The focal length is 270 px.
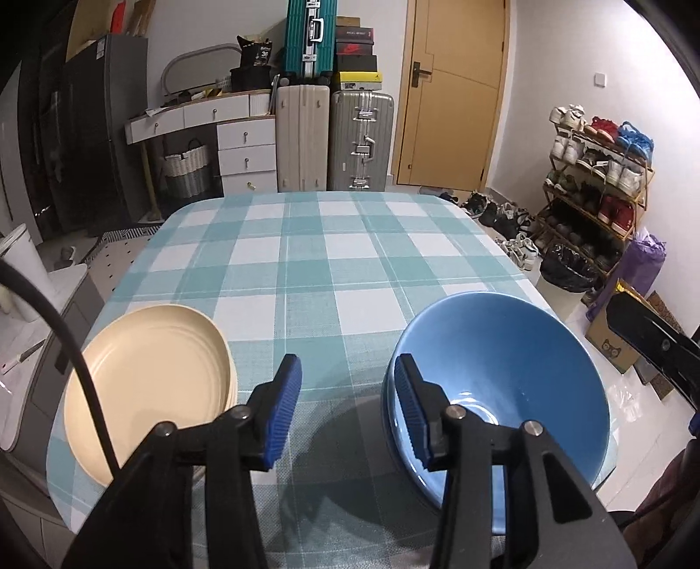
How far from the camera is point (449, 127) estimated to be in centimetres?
177.1

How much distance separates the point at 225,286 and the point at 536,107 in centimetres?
235.1

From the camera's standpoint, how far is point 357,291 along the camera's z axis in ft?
1.12

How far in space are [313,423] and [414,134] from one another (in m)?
2.15

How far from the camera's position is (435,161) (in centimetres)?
197.0

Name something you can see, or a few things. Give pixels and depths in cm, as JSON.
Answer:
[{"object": "tabletop", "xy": [333, 263], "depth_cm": 38.5}, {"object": "cream plate", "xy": [149, 385], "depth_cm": 19.8}, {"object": "blue bowl", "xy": [503, 377], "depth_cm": 19.2}]

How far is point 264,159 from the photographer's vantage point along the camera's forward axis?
53.28 inches

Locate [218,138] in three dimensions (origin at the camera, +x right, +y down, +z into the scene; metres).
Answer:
(-0.727, -0.859, 1.213)

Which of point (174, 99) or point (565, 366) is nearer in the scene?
point (565, 366)

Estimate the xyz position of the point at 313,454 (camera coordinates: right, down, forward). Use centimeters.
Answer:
(-2.8, 13.0, 18.5)

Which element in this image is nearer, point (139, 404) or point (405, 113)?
point (139, 404)

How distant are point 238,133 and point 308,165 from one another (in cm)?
45.9

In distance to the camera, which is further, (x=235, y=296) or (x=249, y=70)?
(x=249, y=70)

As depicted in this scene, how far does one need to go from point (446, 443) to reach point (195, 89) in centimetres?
202.8

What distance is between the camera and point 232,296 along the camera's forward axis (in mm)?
318

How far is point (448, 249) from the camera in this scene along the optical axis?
0.44 meters

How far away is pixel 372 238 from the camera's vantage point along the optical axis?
0.45 m

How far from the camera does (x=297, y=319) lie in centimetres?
29.7
